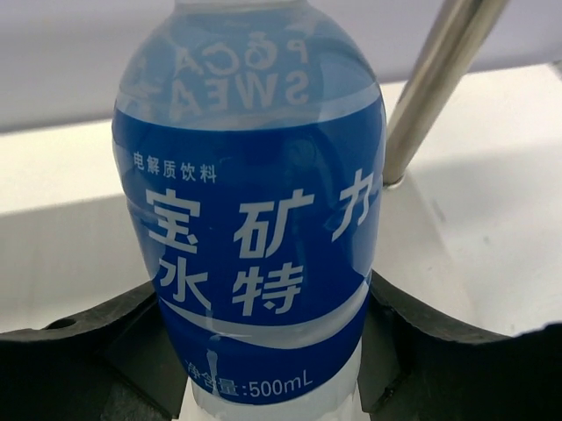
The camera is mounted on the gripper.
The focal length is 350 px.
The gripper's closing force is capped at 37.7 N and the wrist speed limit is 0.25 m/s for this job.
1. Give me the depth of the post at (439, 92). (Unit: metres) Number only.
0.177
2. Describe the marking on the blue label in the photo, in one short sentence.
The label has large white Chinese characters printed on it.
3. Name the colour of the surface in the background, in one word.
White
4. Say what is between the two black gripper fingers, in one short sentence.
A plastic drink bottle is between the two black gripper fingers.
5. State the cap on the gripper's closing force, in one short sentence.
The gripper's closing force is capped at 37.7 N.
